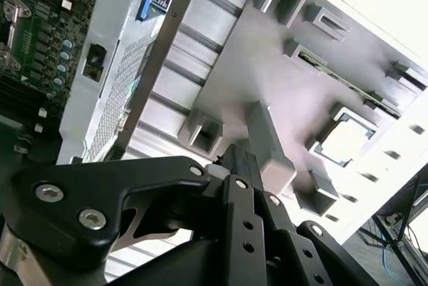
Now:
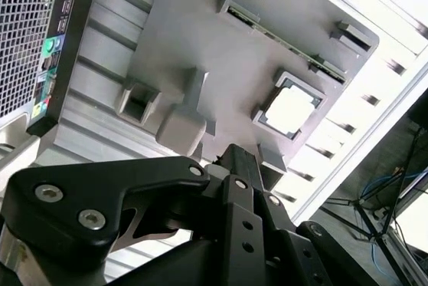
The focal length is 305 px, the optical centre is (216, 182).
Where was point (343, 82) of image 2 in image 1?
[398, 117]
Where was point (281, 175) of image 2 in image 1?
[334, 200]
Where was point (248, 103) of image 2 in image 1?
[305, 134]
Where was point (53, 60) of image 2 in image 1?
[130, 98]
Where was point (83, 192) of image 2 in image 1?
on the gripper
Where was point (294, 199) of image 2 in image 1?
[337, 219]
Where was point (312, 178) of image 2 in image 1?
[355, 200]
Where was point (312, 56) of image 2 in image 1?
[369, 93]
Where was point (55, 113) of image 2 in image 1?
[123, 142]
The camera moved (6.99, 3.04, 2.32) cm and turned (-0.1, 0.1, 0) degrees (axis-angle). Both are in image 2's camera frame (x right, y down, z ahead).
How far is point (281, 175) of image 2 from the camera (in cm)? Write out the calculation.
In image 1: (334, 200)
Lens distortion: small
Corrected for the turn = (334, 200) rotated by (0.1, -0.1, 0) degrees = (333, 199)
Parallax in x = 333 - 281 = 52 px
Pixels from centre = 333 - 216 = 117 px
Depth = (focal length × move right - pixels from centre × move ahead) / parallax = (305 × 6.99 - 117 × 2.32) / 52 = (2131.95 - 271.44) / 52 = 1860.51 / 52 = 35.8 cm
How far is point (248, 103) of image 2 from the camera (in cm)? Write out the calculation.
In image 1: (305, 134)
Lens distortion: small
Corrected for the turn = (305, 134) rotated by (0.1, -0.1, 0) degrees = (304, 133)
Parallax in x = 304 - 248 = 56 px
Pixels from centre = 304 - 216 = 88 px
Depth = (focal length × move right - pixels from centre × move ahead) / parallax = (305 × 6.99 - 88 × 2.32) / 56 = (2131.95 - 204.16) / 56 = 1927.79 / 56 = 34.4 cm
